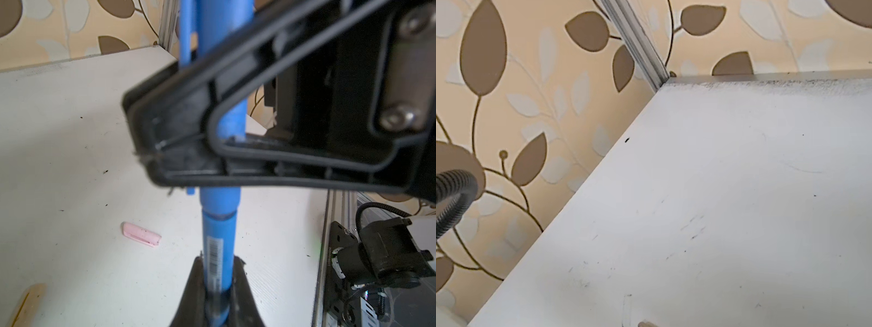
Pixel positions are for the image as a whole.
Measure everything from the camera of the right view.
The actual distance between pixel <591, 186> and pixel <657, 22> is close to 32.4 cm.
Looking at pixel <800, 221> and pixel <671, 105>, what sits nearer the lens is pixel <800, 221>.
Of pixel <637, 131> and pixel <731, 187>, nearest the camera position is pixel <731, 187>.
